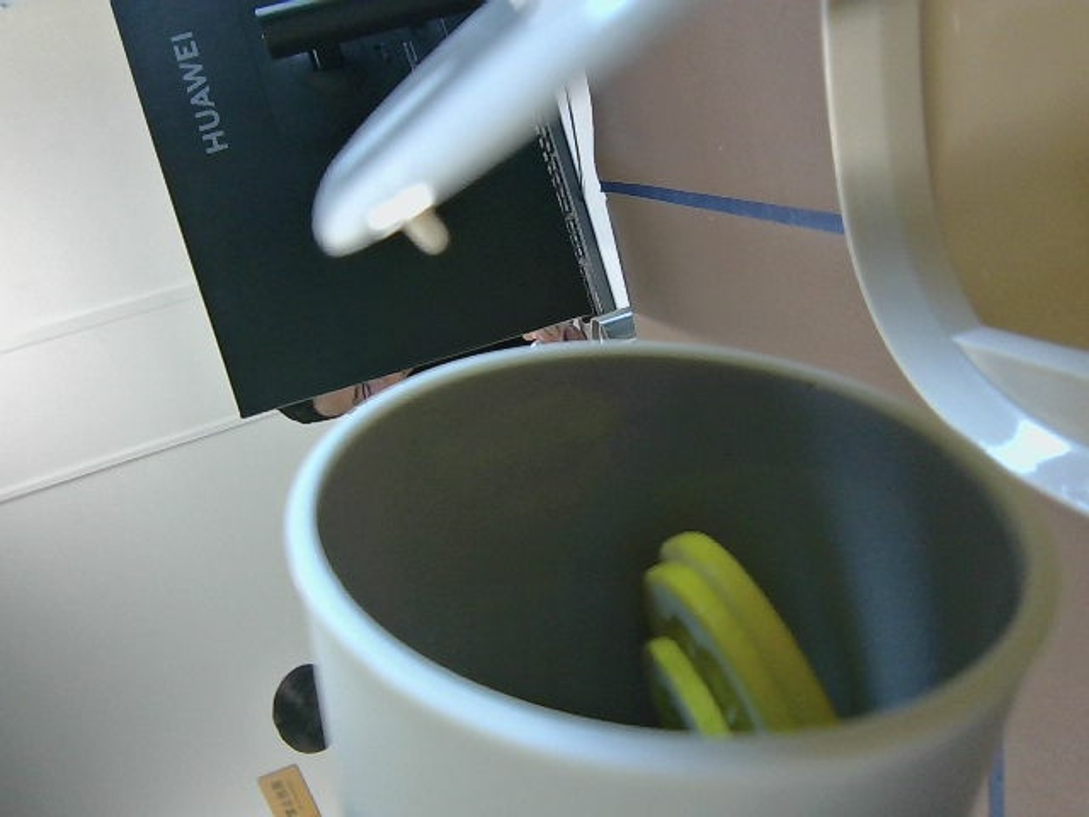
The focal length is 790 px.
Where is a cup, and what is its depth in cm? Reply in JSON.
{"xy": [482, 518], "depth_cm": 13.1}
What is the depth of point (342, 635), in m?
0.085
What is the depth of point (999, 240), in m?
0.160
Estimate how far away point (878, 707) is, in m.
0.115
